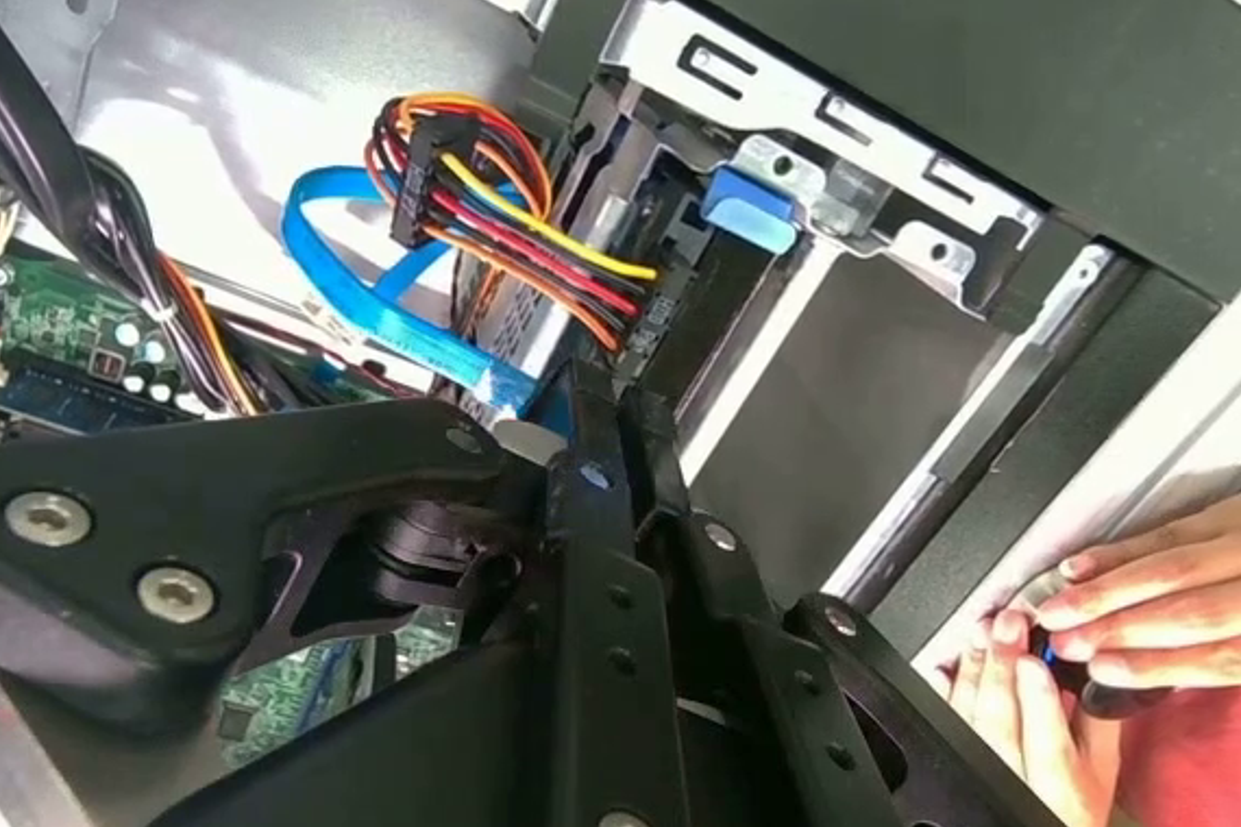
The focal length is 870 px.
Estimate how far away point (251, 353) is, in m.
0.257
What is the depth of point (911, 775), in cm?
10.5
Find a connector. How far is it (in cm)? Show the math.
Location: (443, 136)
Edges: (412, 246), (450, 117)
Apparent span = √((450 − 412)² + (246 − 117)²) = 134 px
Real span ≈ 2.4 cm
Depth = focal length × real span / apparent span = 870 × 2.4 / 134 = 15.6 cm
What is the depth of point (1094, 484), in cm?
39.9
